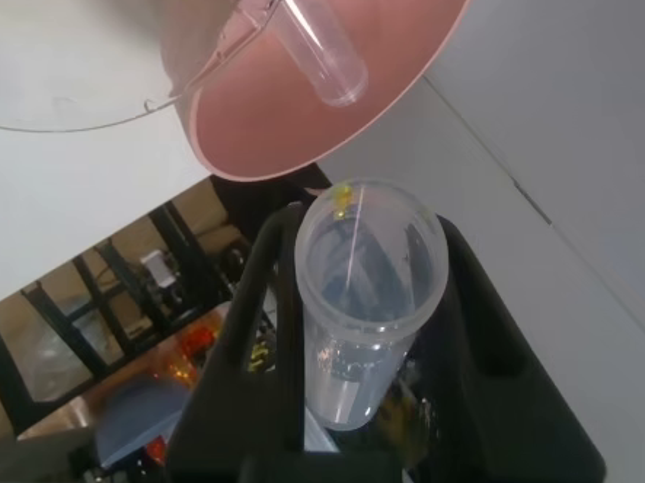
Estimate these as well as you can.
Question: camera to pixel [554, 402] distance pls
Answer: Pixel [554, 402] sits about 7.2 centimeters away.

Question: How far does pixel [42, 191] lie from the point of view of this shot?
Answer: Maybe 26.9 centimeters.

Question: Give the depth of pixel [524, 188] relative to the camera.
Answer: Depth: 38.9 centimeters.

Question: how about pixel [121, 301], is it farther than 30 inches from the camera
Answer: yes

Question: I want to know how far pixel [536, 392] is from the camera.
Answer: It's roughly 7.4 centimeters from the lens.

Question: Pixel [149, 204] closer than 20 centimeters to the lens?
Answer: no

